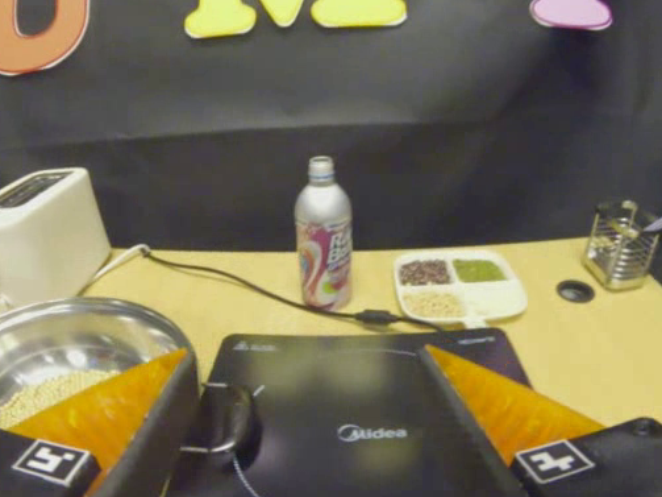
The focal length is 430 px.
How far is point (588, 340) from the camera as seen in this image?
0.407 metres

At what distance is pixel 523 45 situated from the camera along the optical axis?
0.578 meters

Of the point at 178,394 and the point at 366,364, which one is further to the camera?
the point at 366,364

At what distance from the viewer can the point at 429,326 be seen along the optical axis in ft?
1.486

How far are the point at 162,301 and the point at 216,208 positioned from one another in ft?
0.851

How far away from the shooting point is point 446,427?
0.112 m

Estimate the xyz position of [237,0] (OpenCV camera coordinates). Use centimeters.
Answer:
(-14.6, -44.7, 56.2)

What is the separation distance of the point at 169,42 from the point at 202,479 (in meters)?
0.682

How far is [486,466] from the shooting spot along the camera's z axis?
0.262 ft

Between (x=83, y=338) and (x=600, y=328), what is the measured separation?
570 mm

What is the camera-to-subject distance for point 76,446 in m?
0.079

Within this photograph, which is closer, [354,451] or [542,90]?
[354,451]

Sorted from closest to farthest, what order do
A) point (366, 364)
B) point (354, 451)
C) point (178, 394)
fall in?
point (178, 394) < point (354, 451) < point (366, 364)

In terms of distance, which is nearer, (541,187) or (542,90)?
(542,90)

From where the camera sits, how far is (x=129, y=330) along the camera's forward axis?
0.375 m

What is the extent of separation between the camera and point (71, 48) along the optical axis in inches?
22.05

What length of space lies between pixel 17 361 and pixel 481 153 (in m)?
0.744

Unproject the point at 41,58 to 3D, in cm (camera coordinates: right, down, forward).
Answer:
(-51.8, -36.8, 55.5)

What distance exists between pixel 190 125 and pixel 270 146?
0.145m

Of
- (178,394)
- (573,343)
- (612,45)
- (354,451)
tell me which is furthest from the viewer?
(612,45)

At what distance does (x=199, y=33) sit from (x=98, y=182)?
0.359 metres

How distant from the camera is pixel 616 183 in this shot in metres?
0.683

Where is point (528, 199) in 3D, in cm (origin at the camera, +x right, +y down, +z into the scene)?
(36.3, -9.0, 71.5)
